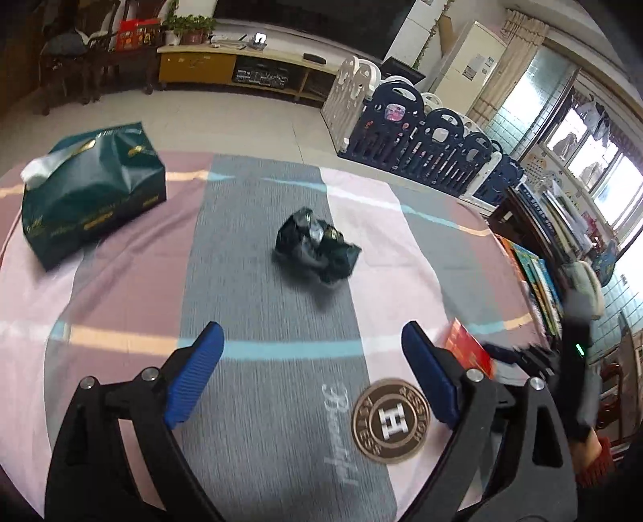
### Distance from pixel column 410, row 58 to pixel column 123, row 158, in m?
The estimated distance from pixel column 410, row 58 to pixel column 123, row 158 is 2.86 m.

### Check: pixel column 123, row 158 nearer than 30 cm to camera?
Yes

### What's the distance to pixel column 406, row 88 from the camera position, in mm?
Measured from the camera, pixel column 406, row 88 is 1049 mm away.

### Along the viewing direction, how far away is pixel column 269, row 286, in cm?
The distance between the lens and pixel column 269, row 286 is 21 cm.

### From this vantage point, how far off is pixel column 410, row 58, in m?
Looking through the camera, pixel column 410, row 58 is about 1.80 m away.

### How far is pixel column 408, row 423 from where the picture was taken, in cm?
The range from the camera to pixel column 408, row 423 is 17 cm.

